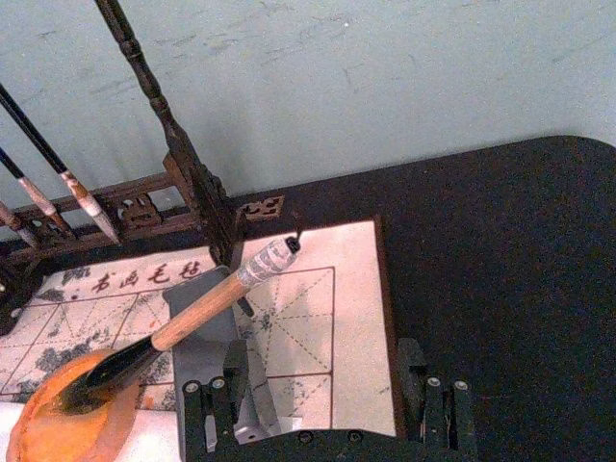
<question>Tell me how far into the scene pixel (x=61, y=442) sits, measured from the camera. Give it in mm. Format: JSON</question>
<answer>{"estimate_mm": 251}</answer>
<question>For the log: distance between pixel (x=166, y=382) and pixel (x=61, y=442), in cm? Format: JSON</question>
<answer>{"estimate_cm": 7.2}</answer>
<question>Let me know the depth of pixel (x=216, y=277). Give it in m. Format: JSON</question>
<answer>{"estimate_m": 0.268}</answer>
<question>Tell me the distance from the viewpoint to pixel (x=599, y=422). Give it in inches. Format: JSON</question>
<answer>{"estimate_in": 7.8}</answer>
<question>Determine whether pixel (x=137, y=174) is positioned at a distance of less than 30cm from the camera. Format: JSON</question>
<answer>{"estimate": false}</answer>
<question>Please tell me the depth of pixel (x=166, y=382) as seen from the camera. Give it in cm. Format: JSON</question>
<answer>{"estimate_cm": 29.0}</answer>
